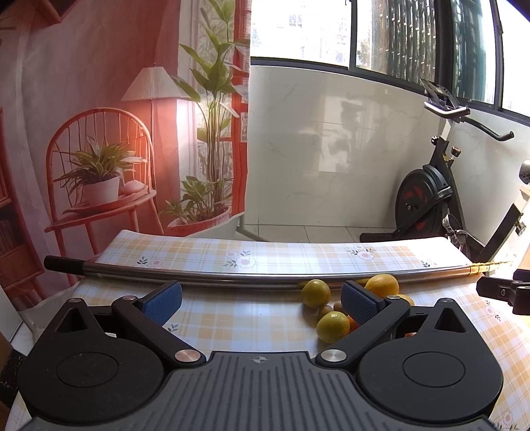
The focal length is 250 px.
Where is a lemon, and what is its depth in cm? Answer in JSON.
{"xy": [315, 292], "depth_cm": 37.2}
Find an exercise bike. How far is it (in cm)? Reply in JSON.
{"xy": [427, 201], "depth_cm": 109.1}
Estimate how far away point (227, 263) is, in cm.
49.2
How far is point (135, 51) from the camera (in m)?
0.609
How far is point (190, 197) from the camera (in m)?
1.053
